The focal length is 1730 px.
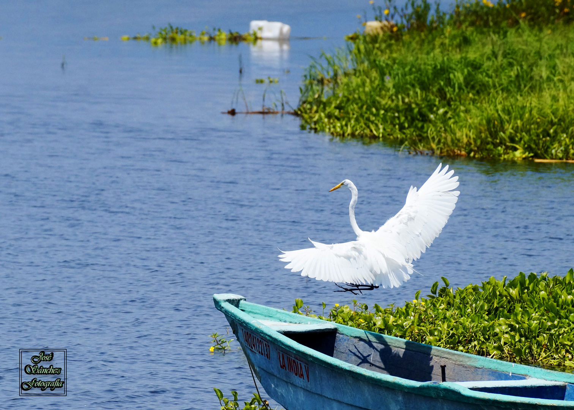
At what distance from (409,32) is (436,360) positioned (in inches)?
1517

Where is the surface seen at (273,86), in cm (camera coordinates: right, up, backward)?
(-51, 449, -6537)

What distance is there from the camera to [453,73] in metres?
41.7

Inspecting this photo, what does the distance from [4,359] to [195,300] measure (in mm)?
3983

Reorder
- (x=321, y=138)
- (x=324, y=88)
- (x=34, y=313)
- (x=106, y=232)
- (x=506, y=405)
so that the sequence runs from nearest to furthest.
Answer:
(x=506, y=405)
(x=34, y=313)
(x=106, y=232)
(x=321, y=138)
(x=324, y=88)

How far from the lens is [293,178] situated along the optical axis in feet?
115

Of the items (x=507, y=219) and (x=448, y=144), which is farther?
(x=448, y=144)

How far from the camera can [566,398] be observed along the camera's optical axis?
1296 centimetres

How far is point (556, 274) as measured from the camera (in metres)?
22.9

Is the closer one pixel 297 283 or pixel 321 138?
pixel 297 283

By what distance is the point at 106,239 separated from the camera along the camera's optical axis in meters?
26.0

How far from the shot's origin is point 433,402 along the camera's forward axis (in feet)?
38.7

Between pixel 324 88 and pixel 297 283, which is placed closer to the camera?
pixel 297 283

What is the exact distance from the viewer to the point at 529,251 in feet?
82.3

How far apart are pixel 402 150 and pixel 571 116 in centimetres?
582

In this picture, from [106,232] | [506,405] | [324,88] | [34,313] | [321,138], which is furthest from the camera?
[324,88]

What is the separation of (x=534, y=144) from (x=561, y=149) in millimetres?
606

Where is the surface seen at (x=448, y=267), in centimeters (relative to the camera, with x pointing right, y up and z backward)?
(220, -86, -2355)

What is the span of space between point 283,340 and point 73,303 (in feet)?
23.6

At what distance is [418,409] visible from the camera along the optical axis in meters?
12.0

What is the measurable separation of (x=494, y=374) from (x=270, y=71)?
64.0 metres

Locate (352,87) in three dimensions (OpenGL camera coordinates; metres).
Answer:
(1.70, 3.03, -44.44)

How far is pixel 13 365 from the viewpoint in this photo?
17172mm
